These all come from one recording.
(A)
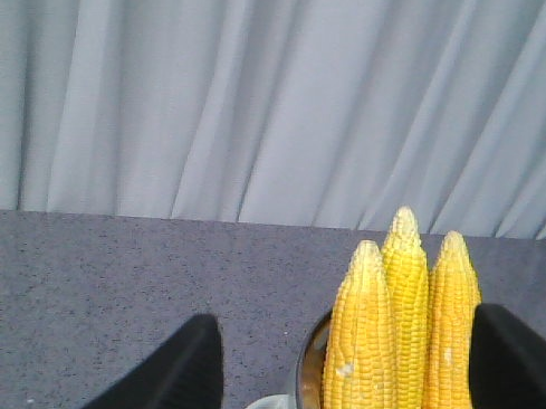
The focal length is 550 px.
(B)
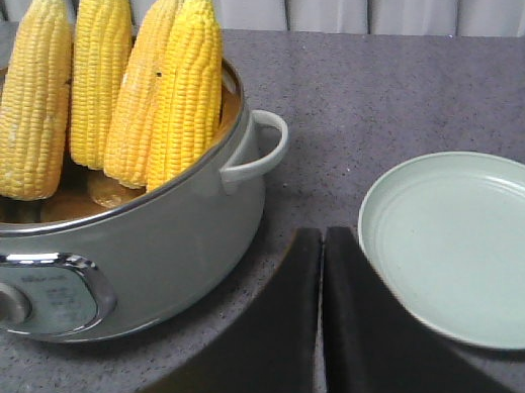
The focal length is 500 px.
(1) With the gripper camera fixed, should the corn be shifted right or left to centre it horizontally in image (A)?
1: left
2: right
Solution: 1
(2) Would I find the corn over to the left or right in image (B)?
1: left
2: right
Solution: 1
